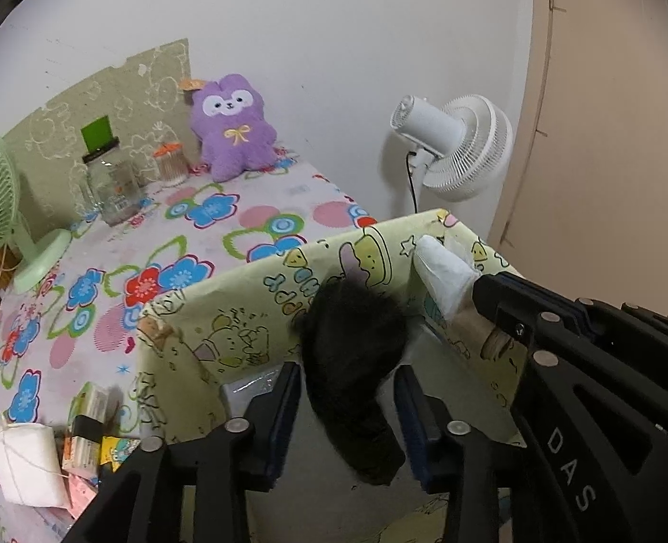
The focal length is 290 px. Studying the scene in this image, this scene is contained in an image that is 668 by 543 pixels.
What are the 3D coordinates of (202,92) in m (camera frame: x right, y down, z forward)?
(-0.243, -0.334, 0.429)

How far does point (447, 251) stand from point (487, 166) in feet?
1.591

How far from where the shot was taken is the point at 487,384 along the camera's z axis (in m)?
0.168

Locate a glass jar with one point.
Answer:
(108,181)

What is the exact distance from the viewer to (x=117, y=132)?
0.414m

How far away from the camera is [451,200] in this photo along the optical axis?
642mm

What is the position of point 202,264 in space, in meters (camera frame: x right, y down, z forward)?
(-0.146, -0.010, 0.303)

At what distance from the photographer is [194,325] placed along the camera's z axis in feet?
0.474

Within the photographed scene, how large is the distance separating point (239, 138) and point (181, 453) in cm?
47.7

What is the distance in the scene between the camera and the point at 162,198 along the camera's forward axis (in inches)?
17.53

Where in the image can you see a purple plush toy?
[235,127]

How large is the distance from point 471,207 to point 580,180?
18.27 inches

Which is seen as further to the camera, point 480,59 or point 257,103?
point 480,59

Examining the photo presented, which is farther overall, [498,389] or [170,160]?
[170,160]

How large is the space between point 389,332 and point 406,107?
1.988ft

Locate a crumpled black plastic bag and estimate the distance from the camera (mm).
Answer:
[356,367], 88 mm

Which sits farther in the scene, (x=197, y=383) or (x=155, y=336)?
(x=197, y=383)

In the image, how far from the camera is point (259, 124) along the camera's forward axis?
45.5 centimetres

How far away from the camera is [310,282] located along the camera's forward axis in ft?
0.539

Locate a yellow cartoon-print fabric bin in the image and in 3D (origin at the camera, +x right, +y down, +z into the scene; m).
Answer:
(227, 329), at (-0.060, 0.032, 0.156)

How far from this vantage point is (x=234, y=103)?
431 millimetres
